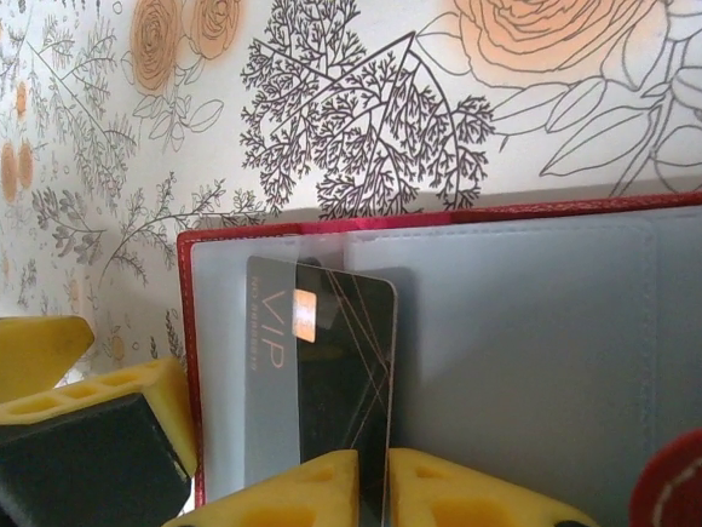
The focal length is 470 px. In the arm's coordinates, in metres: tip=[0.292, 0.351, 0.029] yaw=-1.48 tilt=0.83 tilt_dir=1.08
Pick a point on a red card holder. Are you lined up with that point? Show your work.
Red card holder: pixel (546, 351)
Where the gripper would land if lowered vertically: (418, 449)
Gap right in the image ≈ 0.030 m
Gap up in the image ≈ 0.025 m
Image right, in the arm's axes = (cos(yaw), sin(yaw)) = (cos(-1.48), sin(-1.48)) = (0.091, -0.996)
Image up, in the arm's axes = (-sin(yaw), cos(yaw)) = (0.996, 0.091)
Move = gap right * image right + gap up * image up = 0.030 * (0.091, -0.996) + 0.025 * (0.996, 0.091) = (0.028, -0.028) m
New position = tip + move = (0.292, 0.351) + (0.028, -0.028) = (0.320, 0.323) m
Length of the move = sqrt(0.028^2 + (-0.028)^2) = 0.040 m
Lined up (within 0.02 m)? 0.040 >= 0.02, so no
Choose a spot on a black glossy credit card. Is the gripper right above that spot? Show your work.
Black glossy credit card: pixel (340, 364)
Where the gripper would land if lowered vertically: (418, 449)
Gap right in the image ≈ -0.014 m
Gap up in the image ≈ 0.019 m
Image right, in the arm's axes = (cos(yaw), sin(yaw)) = (cos(-1.48), sin(-1.48)) = (0.091, -0.996)
Image up, in the arm's axes = (-sin(yaw), cos(yaw)) = (0.996, 0.091)
Move = gap right * image right + gap up * image up = -0.014 * (0.091, -0.996) + 0.019 * (0.996, 0.091) = (0.018, 0.016) m
New position = tip + move = (0.292, 0.351) + (0.018, 0.016) = (0.310, 0.367) m
Length of the move = sqrt(0.018^2 + 0.016^2) = 0.024 m
Lined up (within 0.02 m)? 0.024 >= 0.02, so no
